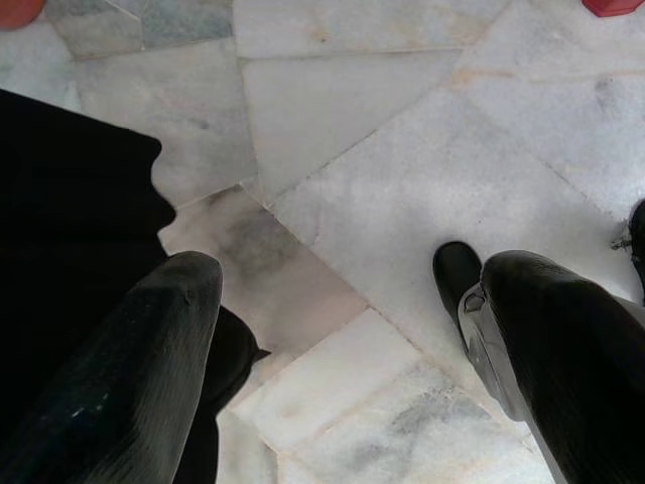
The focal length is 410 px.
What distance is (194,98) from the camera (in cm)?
69.1

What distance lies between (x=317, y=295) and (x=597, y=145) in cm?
46.0

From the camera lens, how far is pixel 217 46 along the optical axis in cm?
67.7

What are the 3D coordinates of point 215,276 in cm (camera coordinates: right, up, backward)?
(-2.6, -0.8, -9.6)

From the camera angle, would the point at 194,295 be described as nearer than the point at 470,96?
Yes

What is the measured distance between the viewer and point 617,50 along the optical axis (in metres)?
0.569

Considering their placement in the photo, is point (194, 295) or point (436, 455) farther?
point (436, 455)

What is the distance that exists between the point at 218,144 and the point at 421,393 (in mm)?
514

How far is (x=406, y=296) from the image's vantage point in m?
0.631

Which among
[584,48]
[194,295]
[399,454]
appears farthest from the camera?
[399,454]

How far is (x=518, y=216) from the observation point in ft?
1.971

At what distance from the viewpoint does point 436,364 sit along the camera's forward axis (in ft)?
2.050

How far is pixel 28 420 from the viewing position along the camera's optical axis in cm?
5.3

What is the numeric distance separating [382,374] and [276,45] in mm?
545

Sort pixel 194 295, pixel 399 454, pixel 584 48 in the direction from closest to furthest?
pixel 194 295 → pixel 584 48 → pixel 399 454

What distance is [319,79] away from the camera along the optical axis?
2.113ft

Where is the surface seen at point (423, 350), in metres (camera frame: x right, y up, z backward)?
(0.148, -0.165, -0.629)

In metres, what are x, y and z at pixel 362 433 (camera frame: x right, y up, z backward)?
(0.058, -0.305, -0.659)

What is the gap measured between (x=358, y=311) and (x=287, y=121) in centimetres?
32.0

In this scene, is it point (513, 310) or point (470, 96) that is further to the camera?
point (470, 96)

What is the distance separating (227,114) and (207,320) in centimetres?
64.6

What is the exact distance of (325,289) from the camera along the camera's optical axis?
65.8 centimetres

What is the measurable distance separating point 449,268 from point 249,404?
15.89 inches
